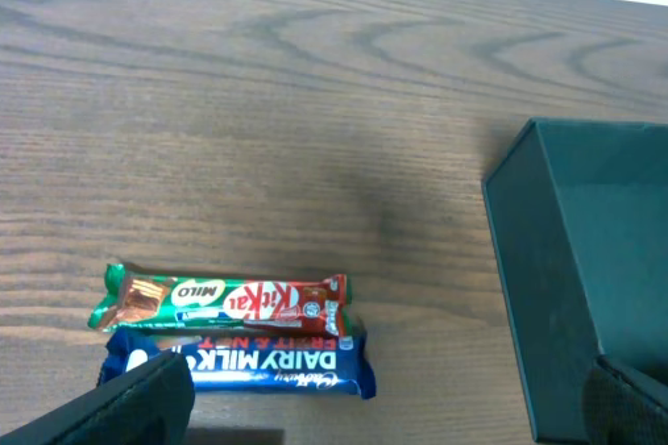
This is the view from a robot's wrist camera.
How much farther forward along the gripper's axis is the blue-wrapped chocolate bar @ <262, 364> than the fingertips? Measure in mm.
Around 102 millimetres
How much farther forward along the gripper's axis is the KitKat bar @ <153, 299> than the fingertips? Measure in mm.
Around 119 millimetres
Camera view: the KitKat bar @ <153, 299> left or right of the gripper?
Left
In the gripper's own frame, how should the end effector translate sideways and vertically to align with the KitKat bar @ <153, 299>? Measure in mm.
Left by 125 millimetres / down by 65 millimetres
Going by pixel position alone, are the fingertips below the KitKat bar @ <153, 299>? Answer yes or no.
Yes
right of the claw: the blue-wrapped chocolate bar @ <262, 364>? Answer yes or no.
No
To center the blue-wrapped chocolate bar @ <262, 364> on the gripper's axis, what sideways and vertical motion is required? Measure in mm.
Left by 65 millimetres / down by 95 millimetres
